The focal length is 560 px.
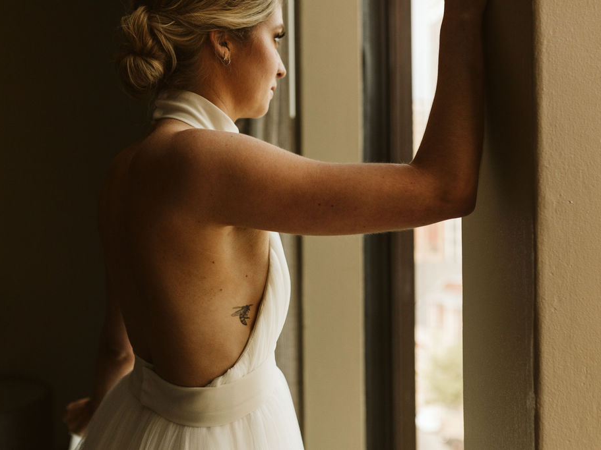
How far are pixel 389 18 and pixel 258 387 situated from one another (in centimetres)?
121

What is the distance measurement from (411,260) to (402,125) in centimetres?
42

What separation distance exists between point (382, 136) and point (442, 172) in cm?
115

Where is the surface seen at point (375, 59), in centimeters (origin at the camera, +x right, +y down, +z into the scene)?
(23, -51, 172)

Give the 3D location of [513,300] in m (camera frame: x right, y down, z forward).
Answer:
(0.25, 0.09, 0.66)

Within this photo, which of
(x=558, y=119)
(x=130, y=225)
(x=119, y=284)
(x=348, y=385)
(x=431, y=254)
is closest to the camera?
(x=558, y=119)

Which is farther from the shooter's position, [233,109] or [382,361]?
[382,361]

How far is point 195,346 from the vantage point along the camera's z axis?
0.84m

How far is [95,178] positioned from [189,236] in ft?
7.54

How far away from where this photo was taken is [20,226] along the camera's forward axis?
9.08 ft

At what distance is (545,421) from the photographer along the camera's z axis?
61 centimetres

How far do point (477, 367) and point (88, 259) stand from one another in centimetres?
247

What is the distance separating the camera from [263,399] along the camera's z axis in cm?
94

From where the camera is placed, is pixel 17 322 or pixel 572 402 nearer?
pixel 572 402

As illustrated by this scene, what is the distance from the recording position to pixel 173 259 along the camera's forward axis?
782 mm

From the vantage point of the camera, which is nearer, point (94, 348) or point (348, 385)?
point (348, 385)

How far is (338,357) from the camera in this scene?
63.3 inches

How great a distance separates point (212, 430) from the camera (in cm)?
88

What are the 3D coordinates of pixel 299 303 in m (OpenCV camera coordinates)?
(0.00, 0.22, 1.58)

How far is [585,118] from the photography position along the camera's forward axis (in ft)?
2.00

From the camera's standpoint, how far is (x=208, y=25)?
0.84 metres

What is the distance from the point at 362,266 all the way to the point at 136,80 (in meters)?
0.97

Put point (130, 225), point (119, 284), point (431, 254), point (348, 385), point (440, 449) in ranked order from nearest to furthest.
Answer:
point (130, 225) → point (119, 284) → point (348, 385) → point (440, 449) → point (431, 254)
